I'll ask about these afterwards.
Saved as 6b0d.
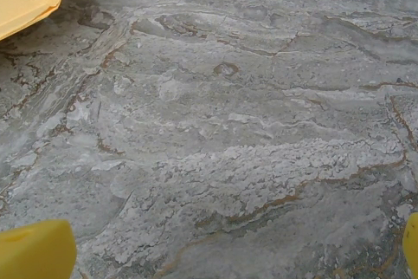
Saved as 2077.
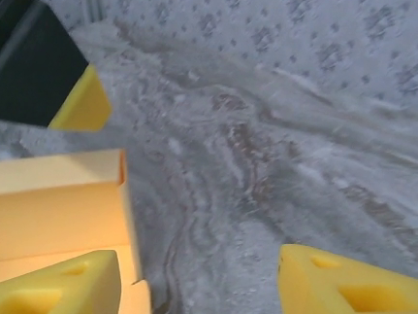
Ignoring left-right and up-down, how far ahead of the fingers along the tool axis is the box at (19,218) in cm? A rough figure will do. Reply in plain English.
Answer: 16 centimetres.
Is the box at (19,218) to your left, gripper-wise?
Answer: yes
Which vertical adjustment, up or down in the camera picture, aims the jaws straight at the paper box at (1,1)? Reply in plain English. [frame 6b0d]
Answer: Up, in the image.
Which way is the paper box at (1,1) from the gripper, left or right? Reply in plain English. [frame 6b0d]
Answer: That's left.
